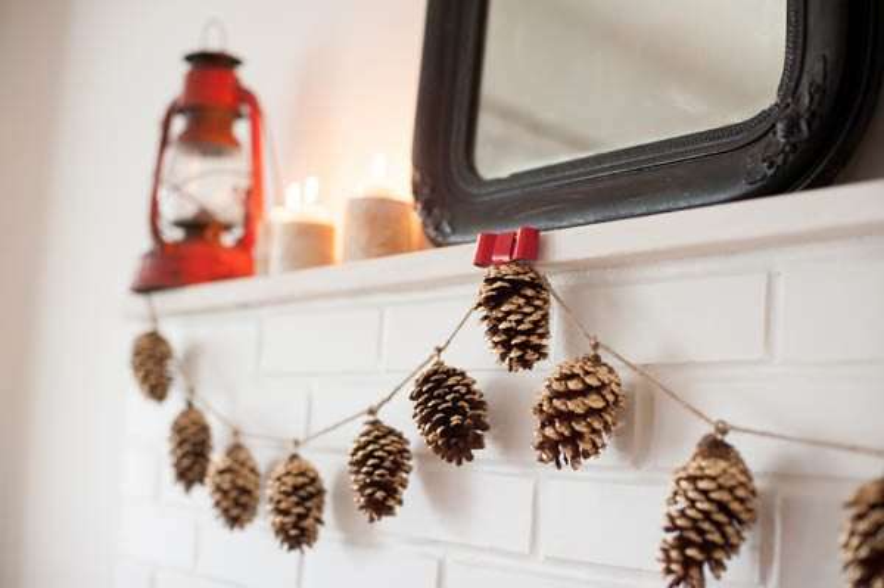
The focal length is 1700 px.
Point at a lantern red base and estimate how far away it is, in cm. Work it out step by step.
Position in the image: (190, 266)
Edges: (139, 271), (251, 258)
Size in pixels = sqrt((251 - 139)^2 + (271 - 258)^2) = 113 px
True size ≈ 12.3 cm
Depth = focal length * true size / size in pixels = 1700 * 12.3 / 113 = 185.0 cm
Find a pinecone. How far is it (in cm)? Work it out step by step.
Position in the image: (578, 411)
Edges: (556, 466), (600, 358)
Size in pixels = sqrt((600 - 556)^2 + (466 - 358)^2) = 117 px
True size ≈ 9.4 cm
Depth = focal length * true size / size in pixels = 1700 * 9.4 / 117 = 136.6 cm
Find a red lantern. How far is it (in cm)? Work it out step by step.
Position in the image: (207, 182)
Edges: (192, 282), (224, 55)
Size in pixels = sqrt((224 - 192)^2 + (282 - 55)^2) = 229 px
True size ≈ 25.2 cm
Depth = focal length * true size / size in pixels = 1700 * 25.2 / 229 = 187.1 cm
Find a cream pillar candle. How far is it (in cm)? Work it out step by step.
Position in the image: (377, 220)
Edges: (372, 257), (385, 158)
Size in pixels = sqrt((385 - 372)^2 + (257 - 158)^2) = 100 px
True size ≈ 9.5 cm
Depth = focal length * true size / size in pixels = 1700 * 9.5 / 100 = 161.5 cm
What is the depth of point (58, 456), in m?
2.250
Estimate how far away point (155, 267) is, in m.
1.873
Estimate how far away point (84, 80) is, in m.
2.317
